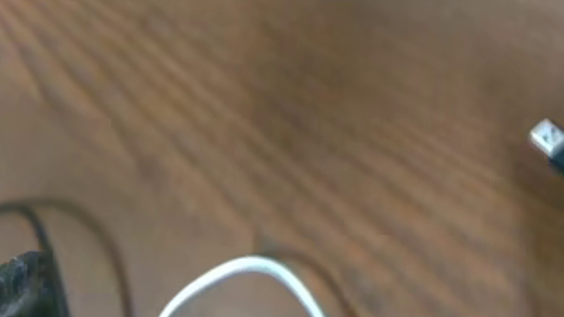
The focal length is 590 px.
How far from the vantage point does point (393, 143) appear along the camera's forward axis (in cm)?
27.6

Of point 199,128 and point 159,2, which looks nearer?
point 199,128

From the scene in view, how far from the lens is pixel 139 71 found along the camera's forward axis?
344mm

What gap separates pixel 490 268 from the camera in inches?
9.53

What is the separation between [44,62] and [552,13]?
0.964 feet

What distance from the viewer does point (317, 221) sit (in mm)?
274

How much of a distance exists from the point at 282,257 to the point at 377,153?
6.4 centimetres

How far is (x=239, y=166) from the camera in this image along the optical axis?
299mm

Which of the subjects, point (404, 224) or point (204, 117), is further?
point (204, 117)

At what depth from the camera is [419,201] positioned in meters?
0.262

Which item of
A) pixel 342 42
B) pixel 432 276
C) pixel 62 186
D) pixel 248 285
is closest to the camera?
pixel 432 276

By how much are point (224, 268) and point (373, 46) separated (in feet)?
0.432

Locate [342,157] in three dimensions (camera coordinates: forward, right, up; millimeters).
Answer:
(283, 30, 1)

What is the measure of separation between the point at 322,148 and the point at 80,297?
0.136 m

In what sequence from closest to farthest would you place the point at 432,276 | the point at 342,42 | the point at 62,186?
1. the point at 432,276
2. the point at 342,42
3. the point at 62,186

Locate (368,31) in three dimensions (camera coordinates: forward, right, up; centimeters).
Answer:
(30.5, 4.6, 6.7)

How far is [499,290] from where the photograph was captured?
0.238m

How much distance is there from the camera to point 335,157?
0.932 feet

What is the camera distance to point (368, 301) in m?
0.254

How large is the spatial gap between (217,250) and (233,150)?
50 millimetres

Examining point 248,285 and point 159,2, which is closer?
point 248,285

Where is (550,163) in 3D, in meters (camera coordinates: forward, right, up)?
(0.249, 0.117, -0.002)

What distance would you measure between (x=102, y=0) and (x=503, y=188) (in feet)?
0.883
